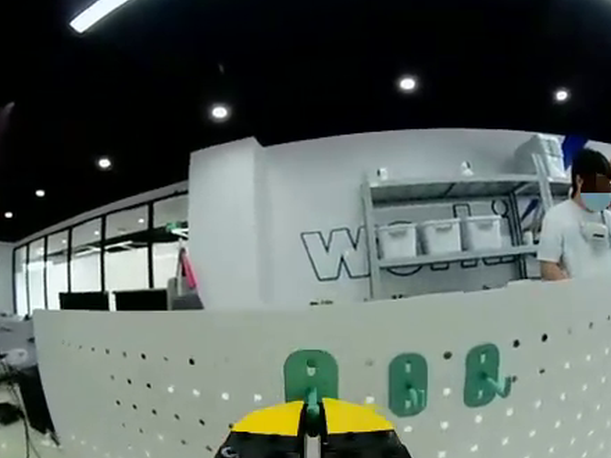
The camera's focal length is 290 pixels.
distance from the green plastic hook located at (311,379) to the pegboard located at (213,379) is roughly 0.10 m
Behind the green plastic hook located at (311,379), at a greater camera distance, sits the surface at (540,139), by 1.79 m.
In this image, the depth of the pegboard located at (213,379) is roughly 0.19 m.
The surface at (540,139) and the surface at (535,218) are 0.79 m apart.
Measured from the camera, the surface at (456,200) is 2.48 m away.
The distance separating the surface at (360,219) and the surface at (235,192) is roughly 1.16 m.
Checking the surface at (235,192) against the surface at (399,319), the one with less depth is the surface at (399,319).
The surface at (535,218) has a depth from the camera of 2.22 m.
